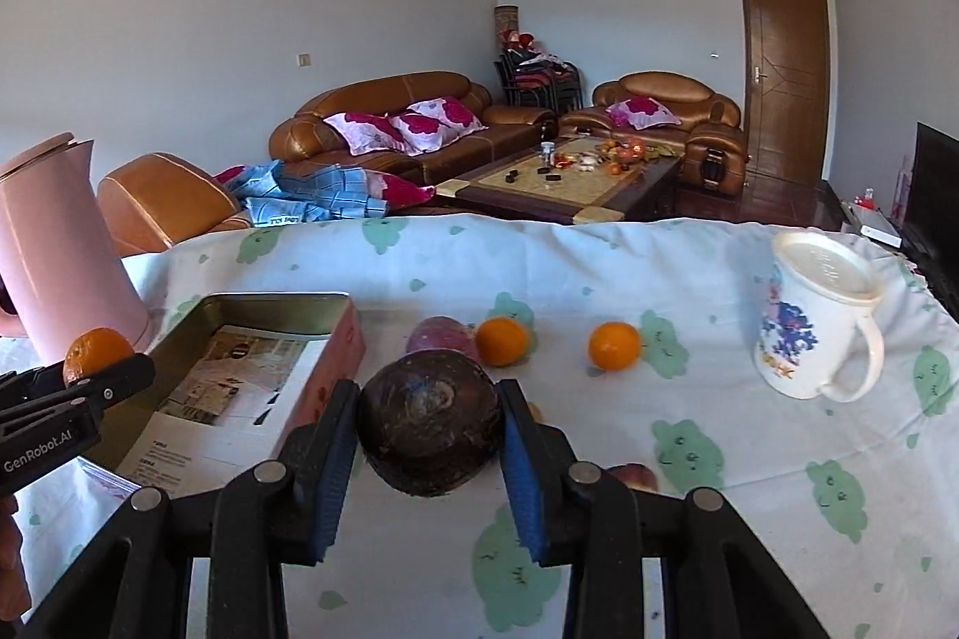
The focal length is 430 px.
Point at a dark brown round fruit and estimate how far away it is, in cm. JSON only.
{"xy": [427, 415], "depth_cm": 9.9}
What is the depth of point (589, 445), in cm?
22.8
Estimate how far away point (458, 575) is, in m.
0.170
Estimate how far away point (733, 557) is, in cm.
4.7
